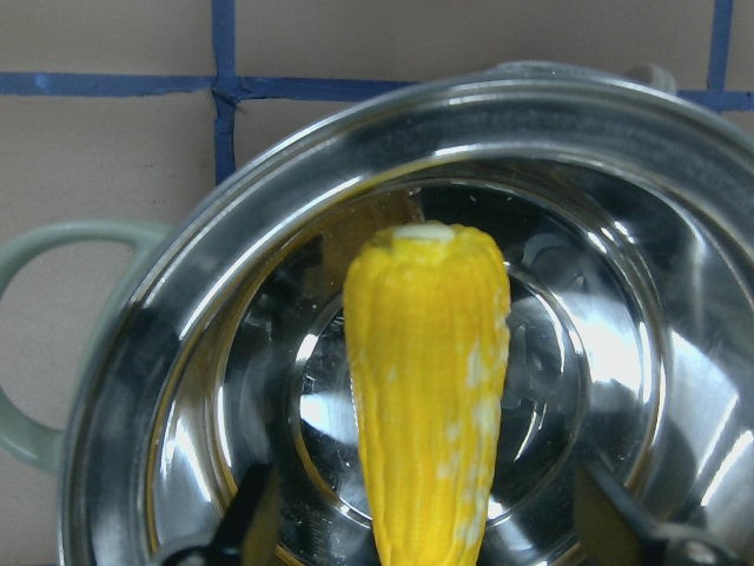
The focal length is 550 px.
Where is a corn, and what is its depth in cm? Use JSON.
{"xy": [428, 288], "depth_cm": 17.4}
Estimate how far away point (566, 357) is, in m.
0.251
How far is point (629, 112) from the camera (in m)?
0.139
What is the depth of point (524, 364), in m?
0.250
